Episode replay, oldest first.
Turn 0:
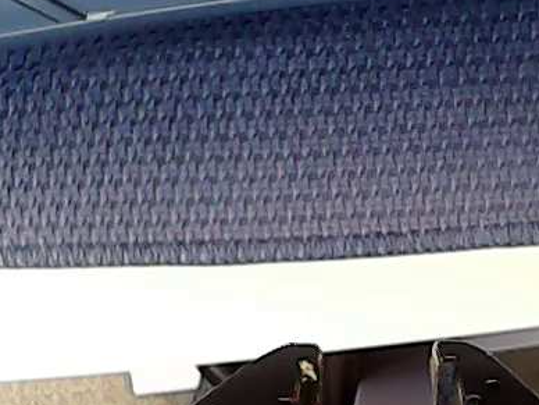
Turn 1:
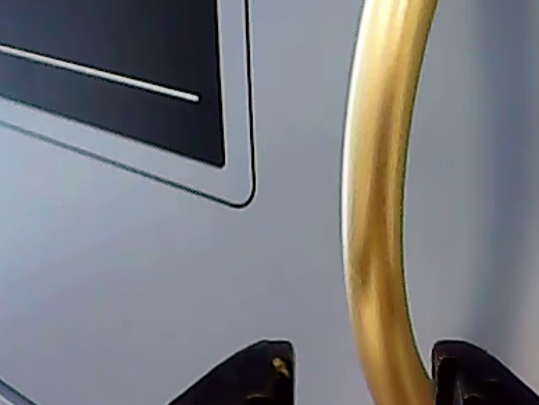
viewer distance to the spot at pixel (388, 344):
15.0 centimetres
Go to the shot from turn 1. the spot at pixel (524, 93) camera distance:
15.2 centimetres
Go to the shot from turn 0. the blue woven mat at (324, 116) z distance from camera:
25.6 centimetres
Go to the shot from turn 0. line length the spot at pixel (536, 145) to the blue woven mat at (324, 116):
6.0 centimetres
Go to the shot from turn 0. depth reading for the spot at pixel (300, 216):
26.0 centimetres
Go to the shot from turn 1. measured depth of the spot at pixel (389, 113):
14.0 centimetres
